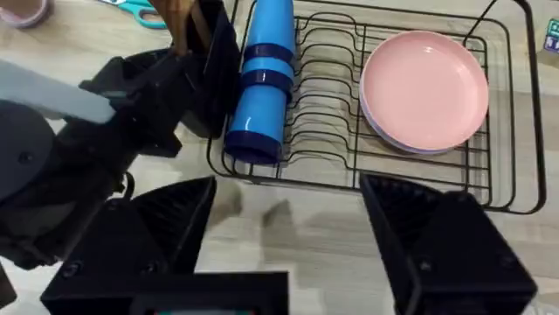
<question>Where along the depth axis is pixel (235, 191), counting from the camera in metres? Reply in plain English.</question>
<answer>That's 0.470 metres.</answer>
<question>Can you tell how far pixel (136, 17) is from the camera in metres? Reply in plain English.</question>
<answer>Maybe 0.532 metres.</answer>
<question>How much distance separates the camera from the rack at (498, 197) in metres? Reply in plain English.</question>
<answer>It's 0.466 metres away.</answer>
<question>which one closer to camera, pixel (141, 188) or pixel (184, 83)? Reply in plain English.</question>
<answer>It's pixel (184, 83).</answer>
<question>What distance separates pixel (235, 191) from the rack at (498, 197) in metres? Reply in plain English.</question>
<answer>roughly 0.385 metres</answer>
<question>How far does pixel (355, 126) lie from the point of view of this shot in metres? Reply in plain English.</question>
<answer>Maybe 0.492 metres.</answer>
